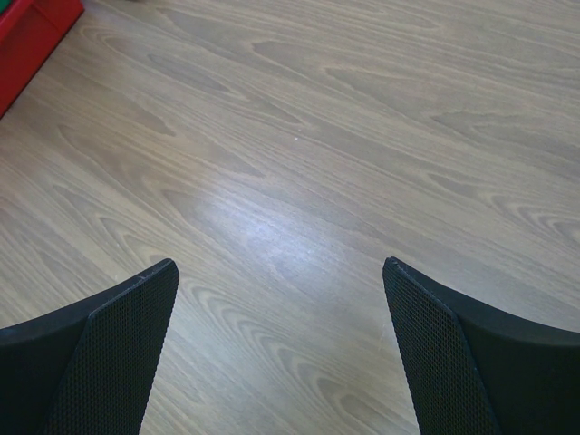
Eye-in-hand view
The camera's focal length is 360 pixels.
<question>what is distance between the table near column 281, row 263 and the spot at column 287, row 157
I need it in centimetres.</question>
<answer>Around 11.4 cm.</answer>
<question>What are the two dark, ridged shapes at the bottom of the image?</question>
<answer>They are the fingers of the gripper.</answer>
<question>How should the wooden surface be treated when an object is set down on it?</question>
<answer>Lower gently to avoid scratches.</answer>
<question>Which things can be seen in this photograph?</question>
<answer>A wood-grain surface, part of a red object with some green at its edge, and two dark gripper fingers are in view.</answer>
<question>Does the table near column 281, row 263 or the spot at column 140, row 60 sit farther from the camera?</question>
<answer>the spot at column 140, row 60</answer>
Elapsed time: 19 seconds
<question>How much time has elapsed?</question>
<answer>The elapsed time is 19 seconds.</answer>
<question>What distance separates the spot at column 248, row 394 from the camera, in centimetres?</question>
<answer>Close to 30.9 cm.</answer>
